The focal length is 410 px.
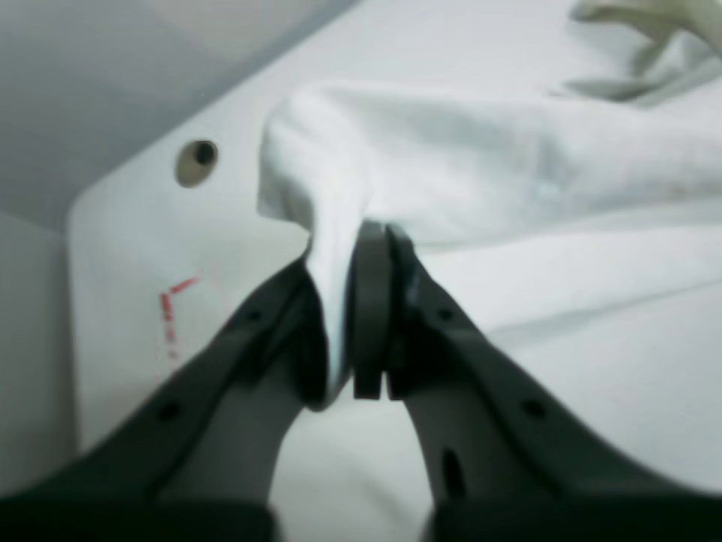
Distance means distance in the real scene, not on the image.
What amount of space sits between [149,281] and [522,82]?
461 mm

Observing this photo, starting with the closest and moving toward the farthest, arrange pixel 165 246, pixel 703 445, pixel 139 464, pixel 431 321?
pixel 139 464
pixel 431 321
pixel 703 445
pixel 165 246

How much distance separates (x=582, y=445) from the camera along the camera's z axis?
5.6 centimetres

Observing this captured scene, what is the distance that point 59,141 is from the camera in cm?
57.8

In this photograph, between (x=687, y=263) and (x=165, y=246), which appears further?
(x=165, y=246)

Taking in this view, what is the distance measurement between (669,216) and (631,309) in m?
0.07

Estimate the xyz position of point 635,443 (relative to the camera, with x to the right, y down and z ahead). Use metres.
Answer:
(0.170, 0.107, 0.253)

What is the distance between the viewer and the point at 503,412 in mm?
61

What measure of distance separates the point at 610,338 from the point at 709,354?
5.4 cm

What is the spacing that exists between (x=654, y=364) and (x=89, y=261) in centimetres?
65.3

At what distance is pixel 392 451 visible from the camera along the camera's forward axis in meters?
0.31

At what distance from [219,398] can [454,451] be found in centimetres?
4.4

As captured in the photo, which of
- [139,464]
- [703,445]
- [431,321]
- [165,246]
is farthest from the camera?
[165,246]

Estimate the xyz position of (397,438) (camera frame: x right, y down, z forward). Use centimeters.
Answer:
(2.8, 12.9, 31.3)

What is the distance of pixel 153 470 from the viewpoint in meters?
0.05

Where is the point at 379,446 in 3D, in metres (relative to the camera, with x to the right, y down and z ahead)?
(0.014, 0.137, 0.317)

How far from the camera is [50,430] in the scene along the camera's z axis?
531mm

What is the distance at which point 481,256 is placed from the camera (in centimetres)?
33.1

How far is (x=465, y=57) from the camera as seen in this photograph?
1.334 feet

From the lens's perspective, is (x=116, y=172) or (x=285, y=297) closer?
(x=285, y=297)

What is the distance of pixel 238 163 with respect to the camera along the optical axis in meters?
0.50

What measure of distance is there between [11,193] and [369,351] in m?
0.75
